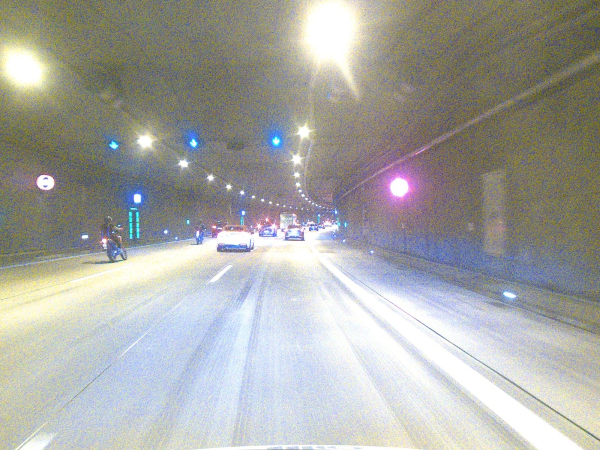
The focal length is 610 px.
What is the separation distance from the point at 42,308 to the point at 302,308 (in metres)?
4.56

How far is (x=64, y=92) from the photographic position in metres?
19.8

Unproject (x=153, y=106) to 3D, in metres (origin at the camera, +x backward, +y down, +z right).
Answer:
(-21.57, -4.06, -5.25)

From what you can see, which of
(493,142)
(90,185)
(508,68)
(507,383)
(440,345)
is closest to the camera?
(507,383)

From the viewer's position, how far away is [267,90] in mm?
20397

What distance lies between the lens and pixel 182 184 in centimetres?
5434

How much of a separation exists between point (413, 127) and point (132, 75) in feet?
33.5

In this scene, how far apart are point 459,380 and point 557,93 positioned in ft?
26.5

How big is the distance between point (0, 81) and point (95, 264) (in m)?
6.58

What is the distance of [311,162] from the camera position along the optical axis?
38439 mm

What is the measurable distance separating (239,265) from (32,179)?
1032 cm

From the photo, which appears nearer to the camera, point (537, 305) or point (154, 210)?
point (537, 305)

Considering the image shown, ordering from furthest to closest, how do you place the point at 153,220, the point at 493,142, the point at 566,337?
the point at 153,220 > the point at 493,142 > the point at 566,337

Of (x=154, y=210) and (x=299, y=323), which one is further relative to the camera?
(x=154, y=210)

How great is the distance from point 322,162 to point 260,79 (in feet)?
65.9

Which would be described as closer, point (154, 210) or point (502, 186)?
point (502, 186)

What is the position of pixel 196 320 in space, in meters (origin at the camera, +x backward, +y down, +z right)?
(-9.42, 1.42, -1.61)

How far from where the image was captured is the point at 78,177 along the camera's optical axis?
31077 millimetres

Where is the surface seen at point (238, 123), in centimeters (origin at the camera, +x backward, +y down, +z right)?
(-2413, -385, -247)

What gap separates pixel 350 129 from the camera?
25.3 m

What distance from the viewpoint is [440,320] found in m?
9.97

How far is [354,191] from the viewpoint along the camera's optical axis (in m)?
48.5

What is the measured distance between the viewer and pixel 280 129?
25231 millimetres
